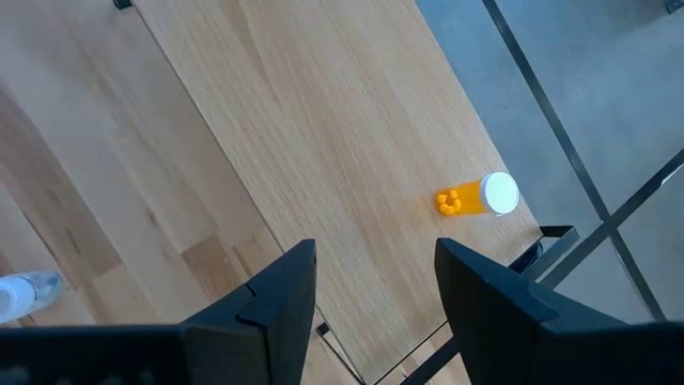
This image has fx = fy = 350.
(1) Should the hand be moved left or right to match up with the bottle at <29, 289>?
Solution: left
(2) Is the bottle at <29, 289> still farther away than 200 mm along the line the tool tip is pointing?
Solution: No
